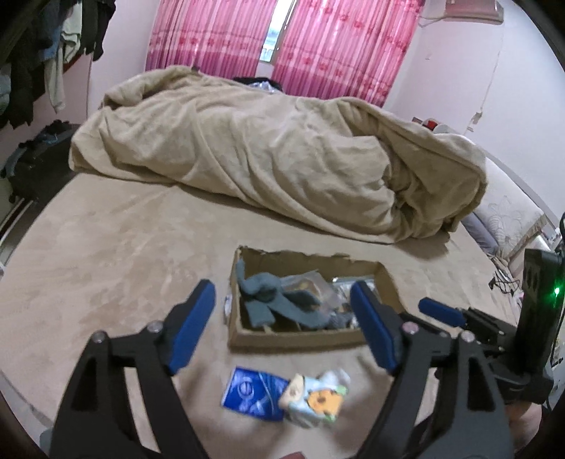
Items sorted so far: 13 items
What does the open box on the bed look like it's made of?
It looks like it's made of brown cardboard.
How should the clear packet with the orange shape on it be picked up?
Pinch it gently by an edge so the thin packaging isn't crushed or torn.
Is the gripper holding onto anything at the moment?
No, nothing
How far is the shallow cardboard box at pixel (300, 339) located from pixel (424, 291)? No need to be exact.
The distance from the shallow cardboard box at pixel (300, 339) to pixel (424, 291) is 392 mm.
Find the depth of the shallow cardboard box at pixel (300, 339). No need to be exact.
The shallow cardboard box at pixel (300, 339) is at a depth of 227 mm.
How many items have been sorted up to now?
So far, 13 items have been sorted.
